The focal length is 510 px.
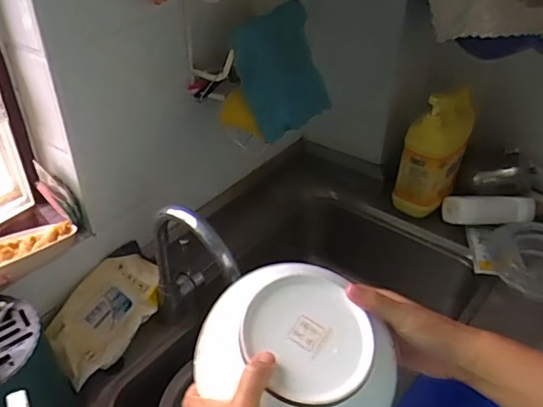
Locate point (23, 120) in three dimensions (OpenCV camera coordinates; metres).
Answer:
(-0.367, -0.123, 0.715)

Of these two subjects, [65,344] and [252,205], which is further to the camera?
[252,205]

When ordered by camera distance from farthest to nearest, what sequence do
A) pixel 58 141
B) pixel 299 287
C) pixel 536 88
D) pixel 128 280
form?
1. pixel 536 88
2. pixel 128 280
3. pixel 58 141
4. pixel 299 287

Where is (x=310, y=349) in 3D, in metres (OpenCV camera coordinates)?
(0.034, 0.134, 0.476)

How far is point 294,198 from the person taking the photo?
3.796 ft

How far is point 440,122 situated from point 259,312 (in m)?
0.606

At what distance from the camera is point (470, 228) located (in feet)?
3.391

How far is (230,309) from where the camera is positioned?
21.21 inches

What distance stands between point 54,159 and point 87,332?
0.897 feet

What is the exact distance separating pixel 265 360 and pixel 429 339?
6.37 inches

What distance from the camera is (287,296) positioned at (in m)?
0.498

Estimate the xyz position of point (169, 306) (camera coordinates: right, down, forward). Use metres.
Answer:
(-0.176, 0.177, 0.863)

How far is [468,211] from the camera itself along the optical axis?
102.6 cm

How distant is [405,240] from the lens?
108.2 centimetres

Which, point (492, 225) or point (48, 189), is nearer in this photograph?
point (48, 189)

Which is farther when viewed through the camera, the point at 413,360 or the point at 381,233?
the point at 381,233

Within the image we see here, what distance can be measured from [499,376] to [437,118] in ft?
1.830

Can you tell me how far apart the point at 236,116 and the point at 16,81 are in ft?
1.074

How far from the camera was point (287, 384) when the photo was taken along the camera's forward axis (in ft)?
1.471

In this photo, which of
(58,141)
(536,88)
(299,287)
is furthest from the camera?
(536,88)

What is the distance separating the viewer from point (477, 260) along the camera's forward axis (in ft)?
3.266

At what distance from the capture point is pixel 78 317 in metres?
0.769

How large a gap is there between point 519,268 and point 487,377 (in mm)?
543
